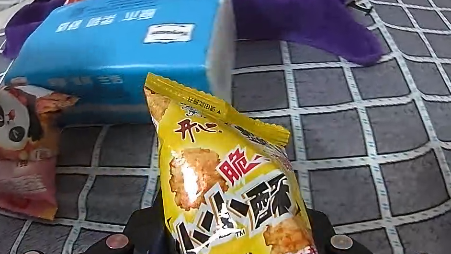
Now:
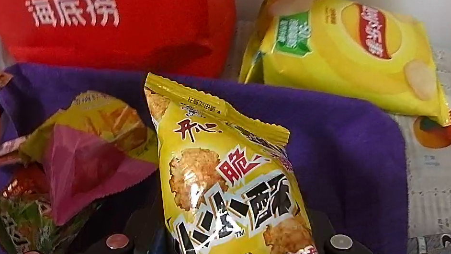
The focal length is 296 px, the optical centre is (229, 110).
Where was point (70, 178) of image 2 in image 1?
out of view
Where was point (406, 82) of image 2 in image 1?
out of view
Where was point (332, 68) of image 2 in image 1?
out of view
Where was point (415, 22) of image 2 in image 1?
out of view
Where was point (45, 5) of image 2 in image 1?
out of view
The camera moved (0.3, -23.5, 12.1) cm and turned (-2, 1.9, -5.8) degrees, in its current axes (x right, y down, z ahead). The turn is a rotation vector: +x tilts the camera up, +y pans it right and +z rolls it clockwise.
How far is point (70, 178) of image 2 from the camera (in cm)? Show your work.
In image 1: out of view, so can't triangulate
Estimated depth ≈ 13.3 cm
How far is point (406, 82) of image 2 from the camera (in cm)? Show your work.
In image 1: out of view, so can't triangulate
Estimated depth ≈ 21.0 cm
